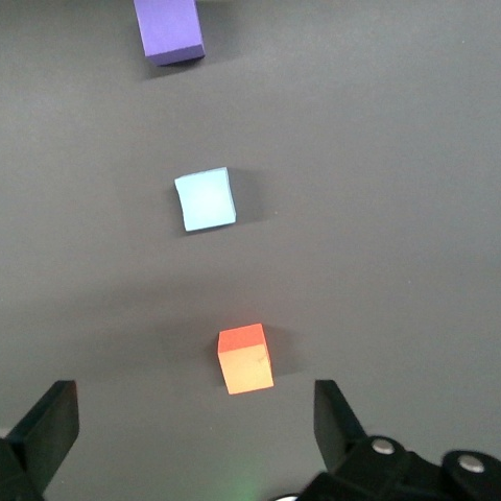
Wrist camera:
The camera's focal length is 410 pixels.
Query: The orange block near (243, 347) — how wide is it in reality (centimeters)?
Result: 6.2 cm
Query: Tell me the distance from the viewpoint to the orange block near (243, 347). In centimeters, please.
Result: 51.2 cm
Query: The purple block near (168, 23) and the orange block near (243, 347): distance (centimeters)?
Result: 37.9 cm
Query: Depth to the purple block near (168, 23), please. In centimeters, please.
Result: 41.3 cm
